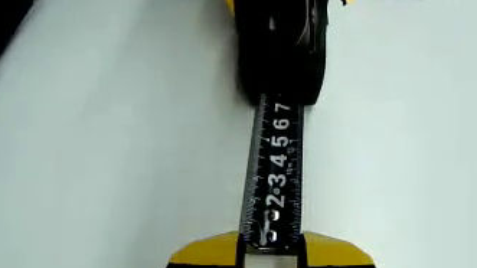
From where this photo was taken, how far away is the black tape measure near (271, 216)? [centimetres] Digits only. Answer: 12.2
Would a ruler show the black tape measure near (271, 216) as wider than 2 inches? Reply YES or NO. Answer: NO
